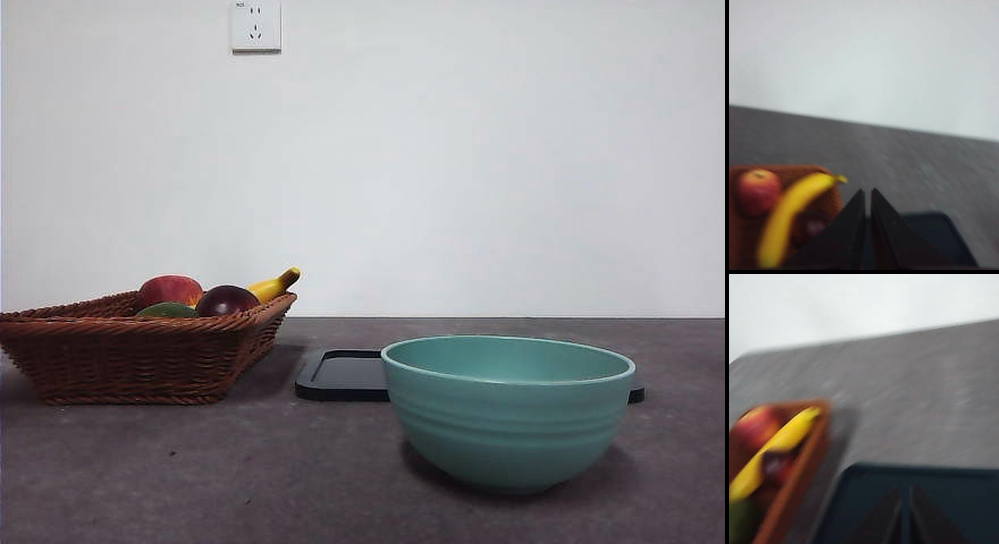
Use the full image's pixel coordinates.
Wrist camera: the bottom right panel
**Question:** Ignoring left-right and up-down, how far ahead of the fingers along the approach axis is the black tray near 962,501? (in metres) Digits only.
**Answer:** 0.275

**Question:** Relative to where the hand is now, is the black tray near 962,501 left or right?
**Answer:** right

